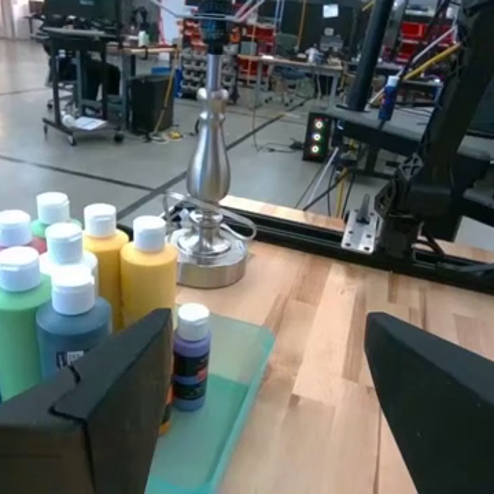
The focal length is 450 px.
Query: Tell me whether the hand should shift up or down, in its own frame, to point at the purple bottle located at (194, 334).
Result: To aim directly at the purple bottle located at (194, 334), the end effector must shift, in its own frame, down.
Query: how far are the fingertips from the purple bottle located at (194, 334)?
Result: The purple bottle located at (194, 334) lies roughly 27.0 cm from the fingertips.
